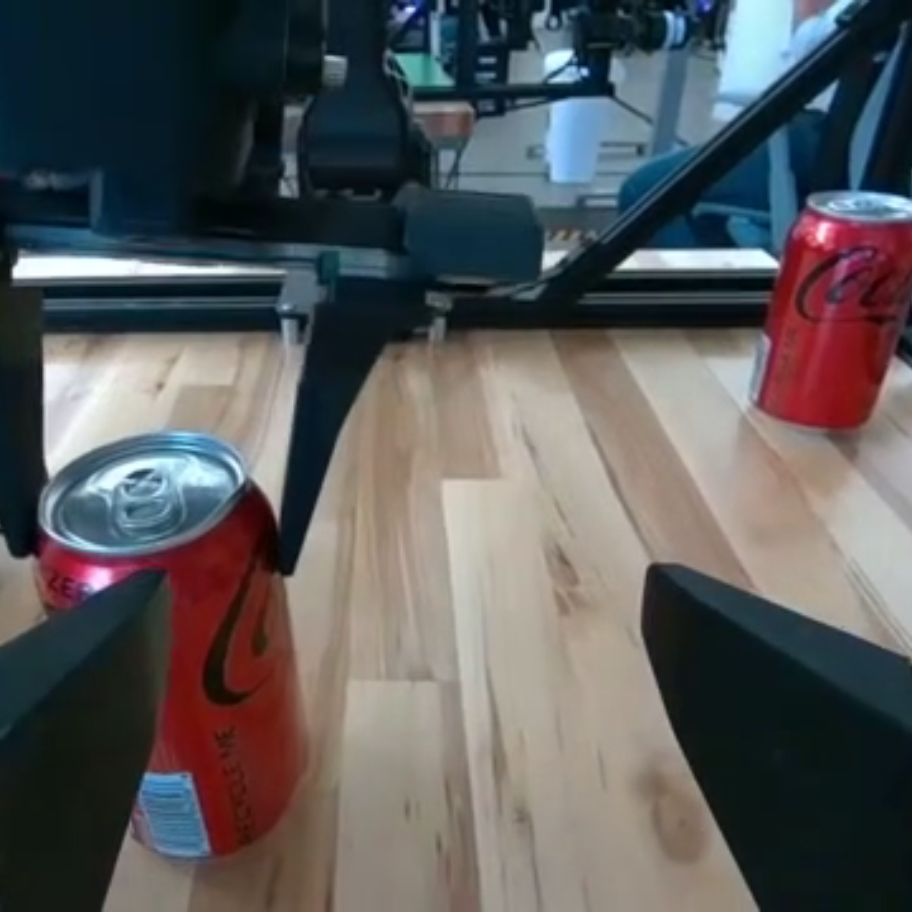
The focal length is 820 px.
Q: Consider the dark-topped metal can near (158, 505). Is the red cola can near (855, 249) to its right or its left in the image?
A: right
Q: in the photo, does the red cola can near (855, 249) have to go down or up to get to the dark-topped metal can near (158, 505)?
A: down
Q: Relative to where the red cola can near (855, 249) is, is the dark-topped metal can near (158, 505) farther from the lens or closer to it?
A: closer
